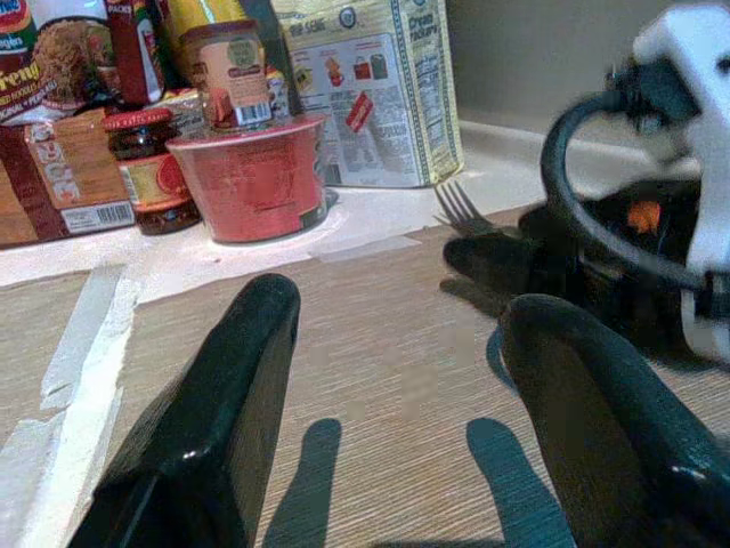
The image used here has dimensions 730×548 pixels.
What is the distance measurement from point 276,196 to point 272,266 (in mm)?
65

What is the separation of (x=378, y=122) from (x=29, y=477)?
364mm

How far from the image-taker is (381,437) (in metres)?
0.162

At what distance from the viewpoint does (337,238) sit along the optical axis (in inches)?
14.22

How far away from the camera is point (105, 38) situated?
0.404 meters

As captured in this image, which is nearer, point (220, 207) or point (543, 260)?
point (543, 260)

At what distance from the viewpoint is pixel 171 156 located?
413 millimetres

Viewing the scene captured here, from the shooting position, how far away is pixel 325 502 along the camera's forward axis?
0.141m

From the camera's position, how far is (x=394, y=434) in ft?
0.534

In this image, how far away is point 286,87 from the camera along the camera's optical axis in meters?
0.475

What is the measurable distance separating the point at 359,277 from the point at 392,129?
0.649 ft

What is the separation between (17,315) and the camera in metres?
0.302

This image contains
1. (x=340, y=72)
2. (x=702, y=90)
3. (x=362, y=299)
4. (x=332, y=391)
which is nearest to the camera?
(x=702, y=90)

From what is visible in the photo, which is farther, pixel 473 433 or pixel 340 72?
pixel 340 72

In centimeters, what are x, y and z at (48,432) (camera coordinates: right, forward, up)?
(-13.2, 18.9, -6.6)

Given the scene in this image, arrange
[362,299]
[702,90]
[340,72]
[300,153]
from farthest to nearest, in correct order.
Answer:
[340,72]
[300,153]
[362,299]
[702,90]

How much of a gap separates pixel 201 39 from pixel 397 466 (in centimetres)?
34.6

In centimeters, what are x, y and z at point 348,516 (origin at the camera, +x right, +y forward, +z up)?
(-0.6, 13.5, -7.3)

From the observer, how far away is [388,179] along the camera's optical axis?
46.1cm

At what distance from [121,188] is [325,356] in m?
0.351

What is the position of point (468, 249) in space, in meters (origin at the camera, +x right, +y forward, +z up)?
(0.049, 0.227, 0.011)

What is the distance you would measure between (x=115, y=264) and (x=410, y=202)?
25.3 cm
